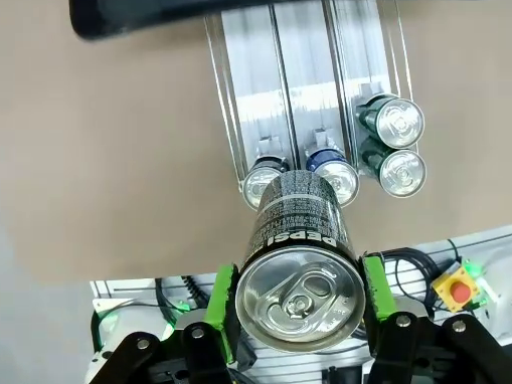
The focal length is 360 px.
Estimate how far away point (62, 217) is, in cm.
55.2
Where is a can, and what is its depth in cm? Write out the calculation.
Location: (398, 170)
Edges: (384, 190), (396, 149)
Span in pixels = sqrt((396 - 384)^2 + (190 - 149)^2) = 43 px
True span: about 4.5 cm
Depth = focal length * true span / span in pixels = 360 * 4.5 / 43 = 37.7 cm
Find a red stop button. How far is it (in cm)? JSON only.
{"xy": [461, 293], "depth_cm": 61.1}
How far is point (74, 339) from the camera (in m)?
1.329
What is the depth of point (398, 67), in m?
0.466
